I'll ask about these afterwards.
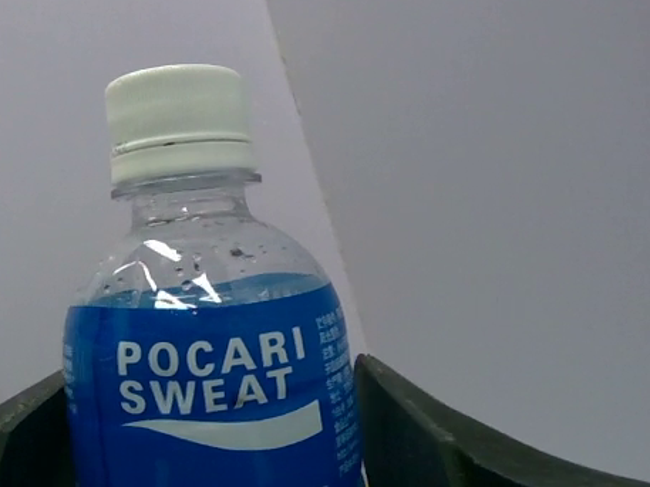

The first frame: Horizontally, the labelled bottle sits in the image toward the left.
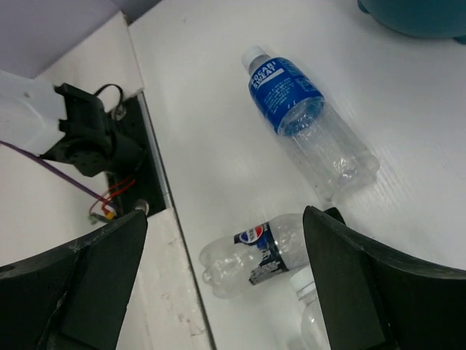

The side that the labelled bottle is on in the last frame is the right.
